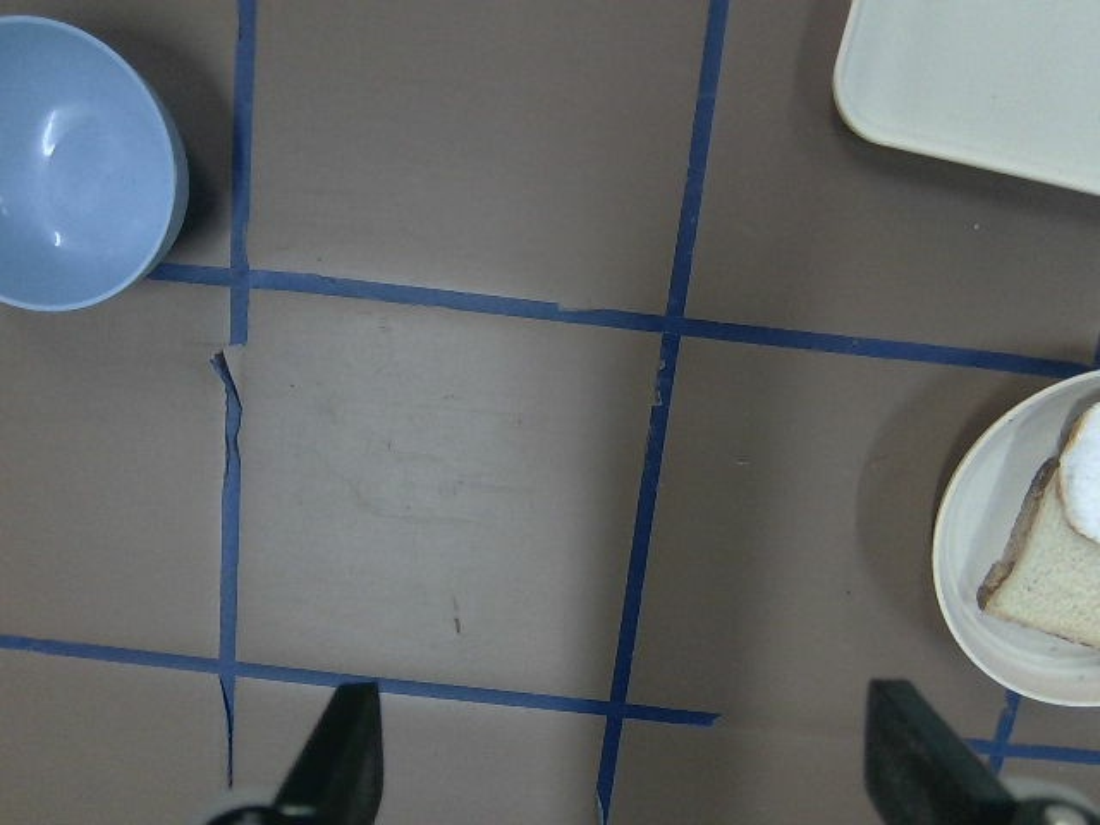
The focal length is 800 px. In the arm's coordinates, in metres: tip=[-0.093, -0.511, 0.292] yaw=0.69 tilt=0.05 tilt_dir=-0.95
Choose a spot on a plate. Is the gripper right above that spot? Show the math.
Plate: at (1056, 671)
Where the gripper would land: (581, 430)
Offset right in the picture ≈ 0.279 m
Offset up in the picture ≈ -0.151 m
Picture right, in the arm's axes = (cos(yaw), sin(yaw)) = (cos(0.69), sin(0.69)) = (0.771, 0.637)
Picture up, in the arm's axes = (-sin(yaw), cos(yaw)) = (-0.637, 0.771)
Move = offset right * picture right + offset up * picture up = 0.279 * (0.771, 0.637) + (-0.151) * (-0.637, 0.771) = (0.311, 0.061) m
Goal = tip + move = (-0.093, -0.511) + (0.311, 0.061) = (0.218, -0.450) m
Distance to move = sqrt(0.311^2 + 0.061^2) = 0.317 m
Lined up (within 0.02 m)? 0.317 >= 0.02, so no
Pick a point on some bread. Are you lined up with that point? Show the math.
Bread: at (1044, 583)
Where the gripper would land: (581, 430)
Offset right in the picture ≈ 0.260 m
Offset up in the picture ≈ -0.092 m
Picture right, in the arm's axes = (cos(yaw), sin(yaw)) = (cos(0.69), sin(0.69)) = (0.771, 0.637)
Picture up, in the arm's axes = (-sin(yaw), cos(yaw)) = (-0.637, 0.771)
Move = offset right * picture right + offset up * picture up = 0.260 * (0.771, 0.637) + (-0.092) * (-0.637, 0.771) = (0.259, 0.095) m
Goal = tip + move = (-0.093, -0.511) + (0.259, 0.095) = (0.166, -0.416) m
Distance to move = sqrt(0.259^2 + 0.095^2) = 0.276 m
Lined up (within 0.02 m)? 0.276 >= 0.02, so no
